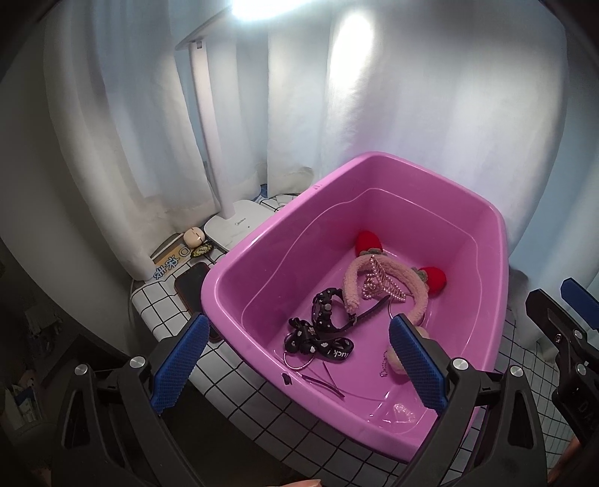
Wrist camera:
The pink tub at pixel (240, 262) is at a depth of 202 millimeters.
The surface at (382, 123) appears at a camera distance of 301 millimeters.
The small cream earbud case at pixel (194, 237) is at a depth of 455 millimeters.
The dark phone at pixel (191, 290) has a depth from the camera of 382 millimeters.
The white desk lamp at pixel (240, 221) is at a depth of 485 millimeters.
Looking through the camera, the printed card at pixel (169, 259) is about 442 millimeters away.
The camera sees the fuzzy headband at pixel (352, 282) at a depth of 329 millimeters.
